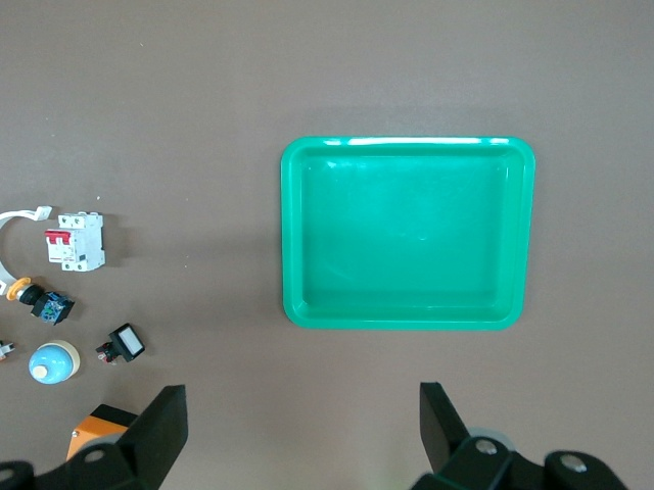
- Does the spot at <224, 139> appear closer to the camera than the spot at <236, 474> in this picture?
- yep
- Does the spot at <26, 452> appear closer to the camera than the spot at <153, 47> in this picture?
- nope
- Measure how far the spot at <211, 228> and the spot at <236, 474> are from each other. Use cm.
- 40.2 centimetres
